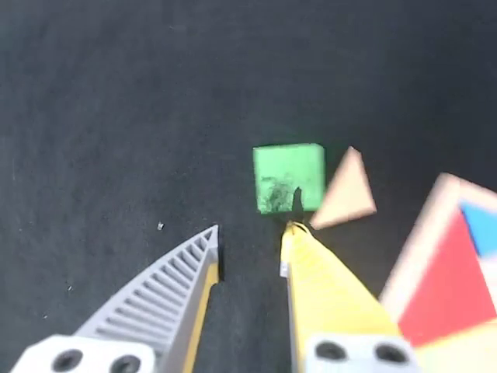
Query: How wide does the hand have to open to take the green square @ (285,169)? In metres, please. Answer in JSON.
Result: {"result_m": 0.036}
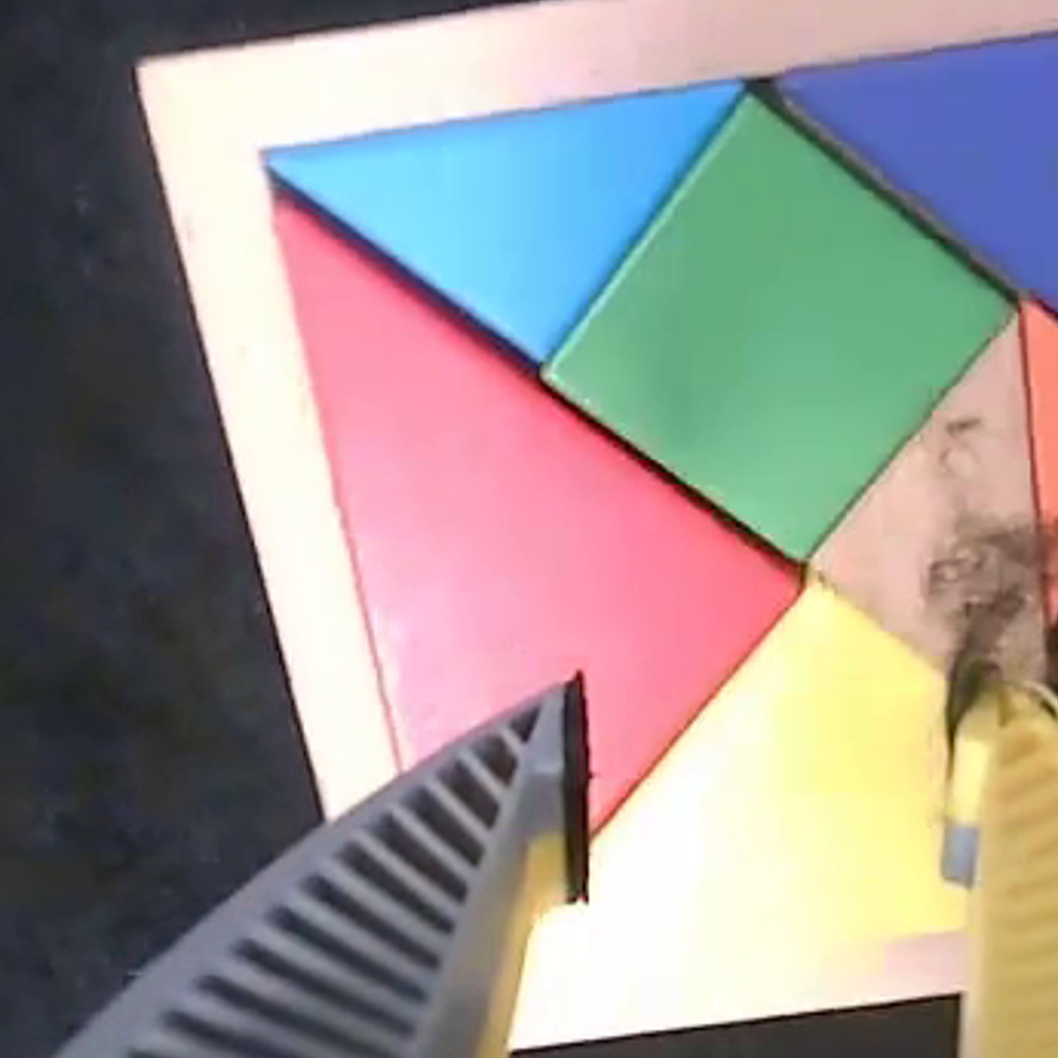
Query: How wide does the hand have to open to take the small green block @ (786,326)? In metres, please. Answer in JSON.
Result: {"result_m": 0.035}
